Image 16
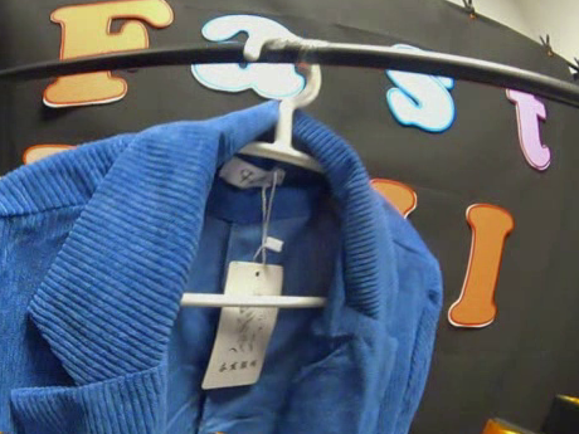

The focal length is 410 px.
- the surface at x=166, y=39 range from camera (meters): 0.745
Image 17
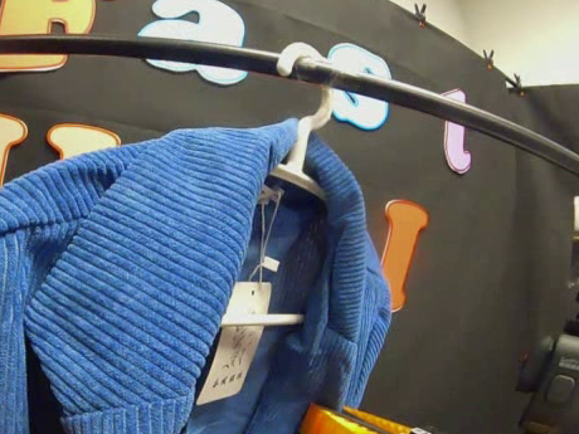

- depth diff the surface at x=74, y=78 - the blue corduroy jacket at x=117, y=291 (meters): 0.490
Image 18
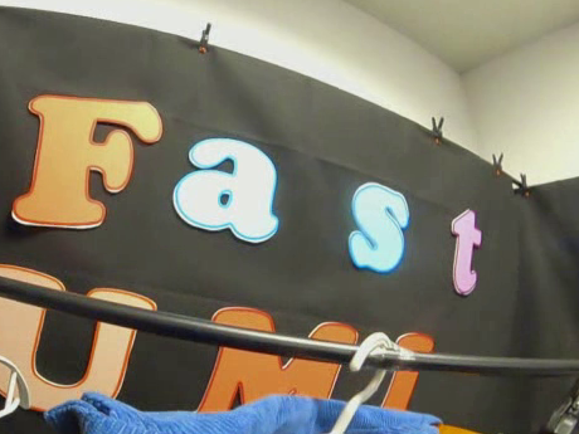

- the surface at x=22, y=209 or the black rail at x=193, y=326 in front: black rail at x=193, y=326
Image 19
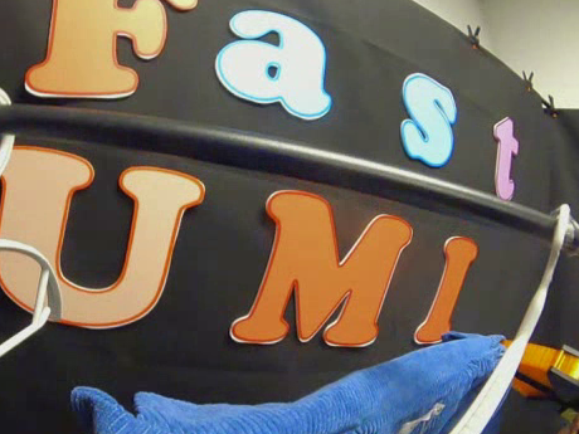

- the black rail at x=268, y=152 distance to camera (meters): 0.170
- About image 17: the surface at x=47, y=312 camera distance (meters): 0.110
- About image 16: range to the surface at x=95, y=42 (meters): 0.708
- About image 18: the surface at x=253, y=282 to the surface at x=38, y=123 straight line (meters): 0.552
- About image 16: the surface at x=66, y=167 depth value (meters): 0.159
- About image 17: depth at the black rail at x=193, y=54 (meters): 0.230
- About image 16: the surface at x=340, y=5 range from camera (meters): 0.852
